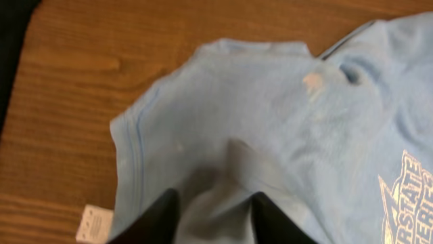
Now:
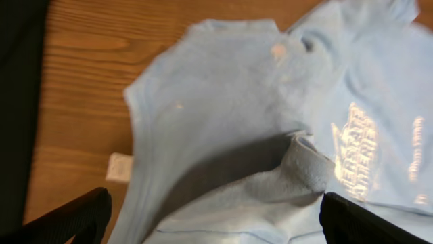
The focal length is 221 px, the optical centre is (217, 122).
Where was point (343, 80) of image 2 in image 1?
[392, 122]
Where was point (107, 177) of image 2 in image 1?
[78, 238]
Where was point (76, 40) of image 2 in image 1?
[57, 57]
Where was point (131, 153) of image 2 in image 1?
[113, 206]
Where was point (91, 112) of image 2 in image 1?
[66, 149]
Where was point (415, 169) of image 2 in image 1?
out of view
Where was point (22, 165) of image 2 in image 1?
out of view
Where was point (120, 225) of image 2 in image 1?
out of view
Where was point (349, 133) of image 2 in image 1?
[402, 191]
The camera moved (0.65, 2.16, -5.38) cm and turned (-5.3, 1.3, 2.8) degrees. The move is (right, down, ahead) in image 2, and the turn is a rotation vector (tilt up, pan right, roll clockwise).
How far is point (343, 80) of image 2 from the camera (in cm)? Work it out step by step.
Same point in image 1: (392, 122)
Lens distortion: small
Without the rotation = (392, 122) rotated by (5.3, -1.3, -2.8) degrees = (384, 93)
Disparity in x = 384 − 343 = 41 px
Pixels from centre = 384 − 217 = 167 px
Depth = (focal length × move right − pixels from centre × move ahead) ÷ disparity = (221 × 0.65 − 167 × (-5.38)) ÷ 41 = (143.65 − (-898.46)) ÷ 41 = 1042.11 ÷ 41 = 25.4 cm
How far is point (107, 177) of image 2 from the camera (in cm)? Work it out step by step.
Same point in image 1: (78, 238)
Lens distortion: small
Without the rotation = (78, 238) rotated by (5.3, -1.3, -2.8) degrees = (82, 221)
Disparity in y = 221 − 177 = 44 px
Pixels from centre = 221 − 122 = 99 px
Depth = (focal length × move down − pixels from centre × move ahead) ÷ disparity = (221 × 2.16 − 99 × (-5.38)) ÷ 44 = (477.36 − (-532.62)) ÷ 44 = 1009.98 ÷ 44 = 23.0 cm
